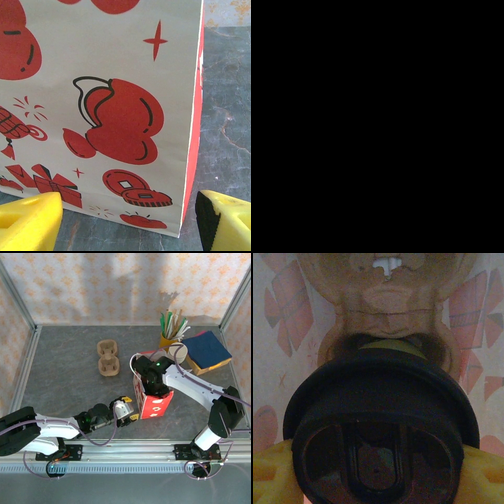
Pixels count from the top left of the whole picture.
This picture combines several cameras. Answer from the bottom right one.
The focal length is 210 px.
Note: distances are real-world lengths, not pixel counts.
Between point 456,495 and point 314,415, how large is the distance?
0.056 meters

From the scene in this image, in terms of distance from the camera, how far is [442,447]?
0.072m

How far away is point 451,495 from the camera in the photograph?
74 millimetres

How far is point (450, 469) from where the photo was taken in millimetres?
73

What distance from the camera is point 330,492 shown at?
83 millimetres

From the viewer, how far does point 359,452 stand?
8.2 cm

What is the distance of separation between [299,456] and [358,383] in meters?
0.034

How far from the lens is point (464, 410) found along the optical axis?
8.4cm

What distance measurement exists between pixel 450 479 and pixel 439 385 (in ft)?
0.114

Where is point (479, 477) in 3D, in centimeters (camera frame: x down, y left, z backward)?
(3.1, -3.2, -6.3)

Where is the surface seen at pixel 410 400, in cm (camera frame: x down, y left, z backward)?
(0.8, -1.1, -7.0)

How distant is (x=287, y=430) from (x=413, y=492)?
0.195 ft

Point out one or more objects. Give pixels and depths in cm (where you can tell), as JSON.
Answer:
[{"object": "brown pulp carrier", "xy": [386, 300]}, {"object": "takeout coffee", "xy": [378, 436], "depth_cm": 8.0}]

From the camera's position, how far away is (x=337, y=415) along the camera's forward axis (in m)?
0.066

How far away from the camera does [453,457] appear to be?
72mm
